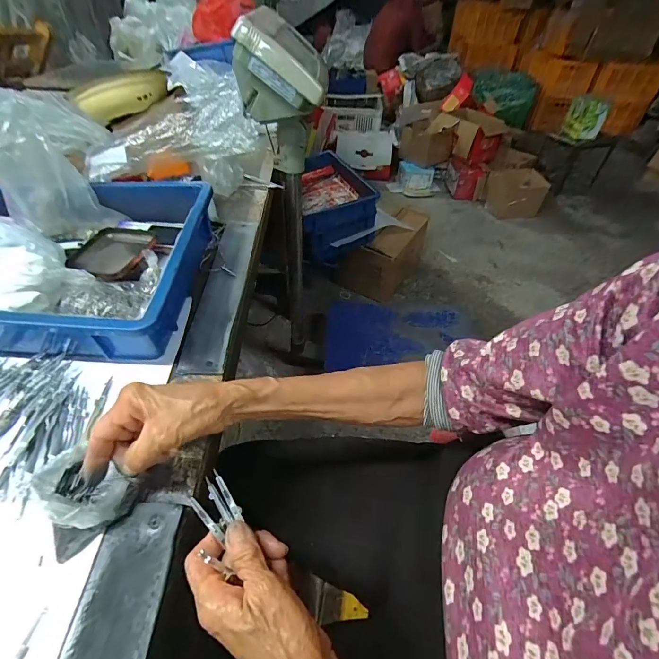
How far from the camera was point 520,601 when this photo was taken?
0.23m

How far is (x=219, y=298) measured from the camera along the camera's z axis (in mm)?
513

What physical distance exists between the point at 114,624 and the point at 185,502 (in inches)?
3.43

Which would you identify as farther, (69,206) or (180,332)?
(69,206)

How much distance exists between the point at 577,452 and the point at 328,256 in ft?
4.29

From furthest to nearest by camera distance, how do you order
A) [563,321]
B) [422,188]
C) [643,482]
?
[422,188]
[563,321]
[643,482]

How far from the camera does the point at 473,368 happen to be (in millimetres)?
301

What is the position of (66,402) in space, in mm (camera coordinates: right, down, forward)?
(-271, 75, 375)

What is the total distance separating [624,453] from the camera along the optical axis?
21.9 centimetres

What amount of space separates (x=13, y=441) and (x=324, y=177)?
157.8 centimetres

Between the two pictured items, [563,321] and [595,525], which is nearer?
[595,525]

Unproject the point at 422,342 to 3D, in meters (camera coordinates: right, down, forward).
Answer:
(0.321, 0.047, 1.255)

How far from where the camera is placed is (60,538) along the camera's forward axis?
0.28 meters

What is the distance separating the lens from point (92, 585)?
26.0 cm

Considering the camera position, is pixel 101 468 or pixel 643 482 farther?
pixel 101 468

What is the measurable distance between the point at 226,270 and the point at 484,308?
1.26 m

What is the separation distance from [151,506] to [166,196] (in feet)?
1.51

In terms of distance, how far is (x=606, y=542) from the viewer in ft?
0.67

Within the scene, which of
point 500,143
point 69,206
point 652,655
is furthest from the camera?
point 500,143

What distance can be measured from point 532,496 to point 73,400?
43.0 cm

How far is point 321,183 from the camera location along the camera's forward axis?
164.1cm

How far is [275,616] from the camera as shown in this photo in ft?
0.70

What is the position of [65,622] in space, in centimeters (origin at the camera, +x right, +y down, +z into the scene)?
(-18.1, 20.1, 24.9)
